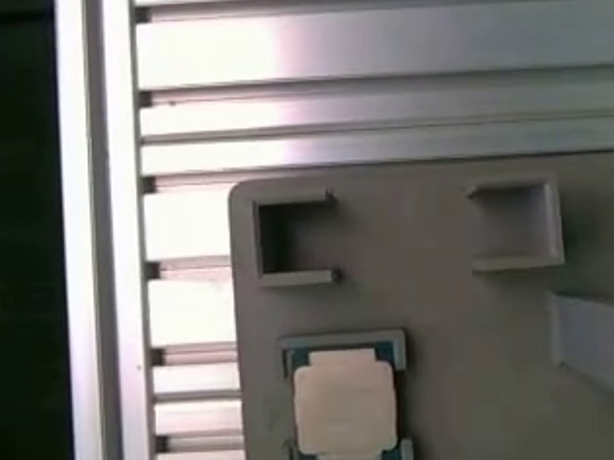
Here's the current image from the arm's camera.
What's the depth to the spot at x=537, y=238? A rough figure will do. 328 mm.
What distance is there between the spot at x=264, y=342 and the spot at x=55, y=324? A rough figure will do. 950 mm.
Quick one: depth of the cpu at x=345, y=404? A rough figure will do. 333 mm.
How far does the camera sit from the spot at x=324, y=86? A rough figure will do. 360 mm.
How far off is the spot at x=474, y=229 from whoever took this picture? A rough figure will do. 345 mm.
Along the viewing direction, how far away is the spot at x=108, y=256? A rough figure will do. 369 mm.
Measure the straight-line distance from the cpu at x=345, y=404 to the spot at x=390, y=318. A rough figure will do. 43 mm.
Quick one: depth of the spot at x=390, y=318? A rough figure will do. 348 mm.
